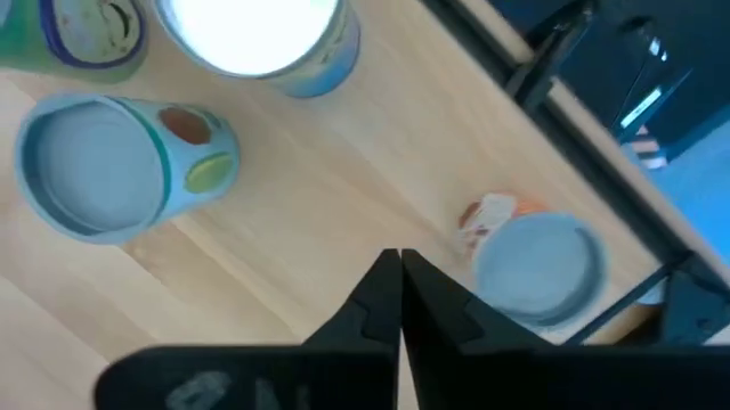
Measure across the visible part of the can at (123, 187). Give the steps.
True span ≈ 6.4 cm
Opposite edges: (117, 243), (133, 100)
Apparent span = √((133 - 117)² + (243 - 100)²) = 144 px
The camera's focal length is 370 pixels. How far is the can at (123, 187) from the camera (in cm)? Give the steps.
Depth = focal length × true span / apparent span = 370 × 6.4 / 144 = 16.4 cm
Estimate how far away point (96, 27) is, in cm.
18.6
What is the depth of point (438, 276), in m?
0.083
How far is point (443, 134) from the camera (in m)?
0.226
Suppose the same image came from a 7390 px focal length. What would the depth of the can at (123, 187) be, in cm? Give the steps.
Depth = focal length × true span / apparent span = 7390 × 6.4 / 144 = 328.4 cm
